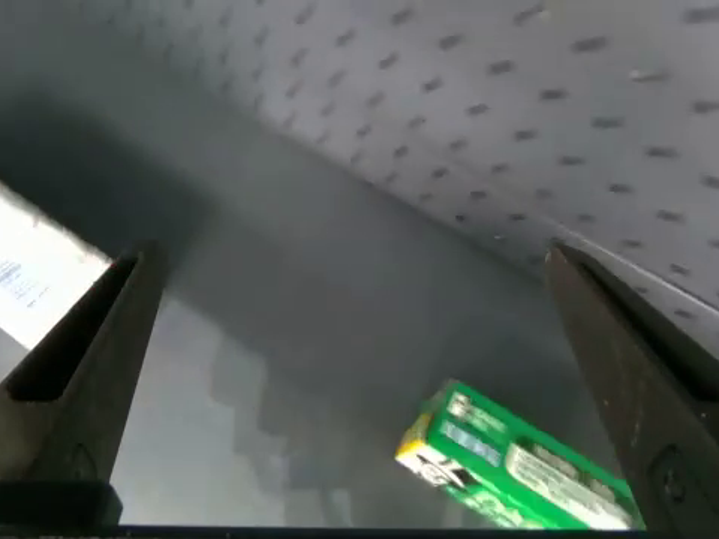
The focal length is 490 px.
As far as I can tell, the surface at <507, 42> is 8 inches from the camera.
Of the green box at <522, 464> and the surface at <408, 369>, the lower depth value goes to the green box at <522, 464>.
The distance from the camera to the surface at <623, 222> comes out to 9 inches.
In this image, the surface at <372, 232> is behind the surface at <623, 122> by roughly 4 inches.
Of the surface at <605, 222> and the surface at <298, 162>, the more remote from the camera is the surface at <298, 162>.
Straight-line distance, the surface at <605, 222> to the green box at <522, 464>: 5 inches.
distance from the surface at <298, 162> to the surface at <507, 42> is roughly 6 inches
